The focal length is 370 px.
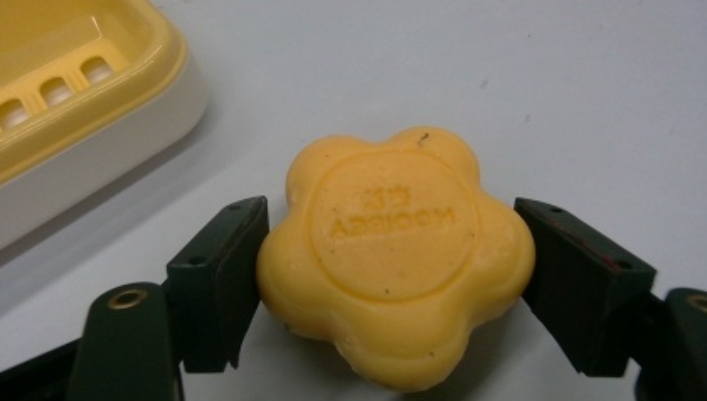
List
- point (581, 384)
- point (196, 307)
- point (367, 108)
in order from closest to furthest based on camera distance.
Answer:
point (196, 307)
point (581, 384)
point (367, 108)

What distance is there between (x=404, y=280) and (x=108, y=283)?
0.118 meters

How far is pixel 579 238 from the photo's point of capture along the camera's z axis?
7.8cm

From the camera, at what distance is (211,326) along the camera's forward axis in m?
0.070

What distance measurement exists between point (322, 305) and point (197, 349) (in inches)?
1.01

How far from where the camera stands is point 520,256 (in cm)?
8.1

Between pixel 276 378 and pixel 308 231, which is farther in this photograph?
pixel 276 378

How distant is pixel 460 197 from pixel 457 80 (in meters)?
0.119

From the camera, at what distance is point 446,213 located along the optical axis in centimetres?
7.9

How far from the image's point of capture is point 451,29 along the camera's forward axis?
0.641 ft

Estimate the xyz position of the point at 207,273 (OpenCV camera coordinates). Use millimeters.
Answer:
(-27, 13, 67)

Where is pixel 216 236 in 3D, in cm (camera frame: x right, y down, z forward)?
(-2.9, 0.8, 7.7)

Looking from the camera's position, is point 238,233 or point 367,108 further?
point 367,108

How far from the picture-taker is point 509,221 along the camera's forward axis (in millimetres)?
82

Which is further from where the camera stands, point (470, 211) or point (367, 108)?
point (367, 108)

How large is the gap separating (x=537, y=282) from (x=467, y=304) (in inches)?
0.92

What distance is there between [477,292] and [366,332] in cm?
2.5

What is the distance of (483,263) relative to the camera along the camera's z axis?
7.7cm

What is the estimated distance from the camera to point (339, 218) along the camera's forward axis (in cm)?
7.9

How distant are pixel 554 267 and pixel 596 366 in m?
0.021

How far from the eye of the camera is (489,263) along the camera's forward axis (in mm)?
77

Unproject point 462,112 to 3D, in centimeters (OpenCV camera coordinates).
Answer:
(5.2, -4.2, 17.3)

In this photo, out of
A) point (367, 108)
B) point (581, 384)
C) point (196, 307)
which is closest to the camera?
point (196, 307)
